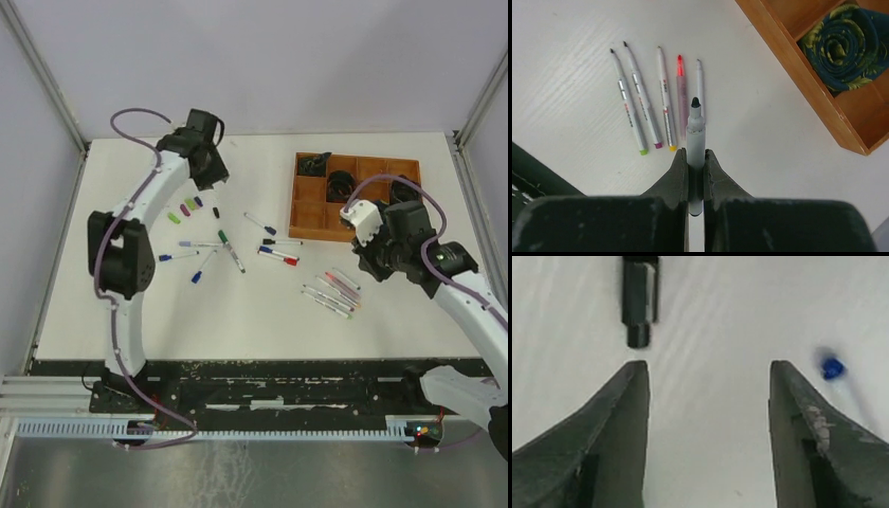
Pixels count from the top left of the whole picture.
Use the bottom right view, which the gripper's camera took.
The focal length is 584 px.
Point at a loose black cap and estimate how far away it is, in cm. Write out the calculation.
Position in the image: (641, 295)
Endpoints: (621, 299), (659, 299)
Span in the image = 659 - 621 = 38 px
Actual span ≈ 1.2 cm
Depth = focal length * actual span / span in the image = 584 * 1.2 / 38 = 18.4 cm
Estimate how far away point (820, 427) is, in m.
0.10
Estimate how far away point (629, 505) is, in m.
0.11
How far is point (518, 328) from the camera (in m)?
0.20
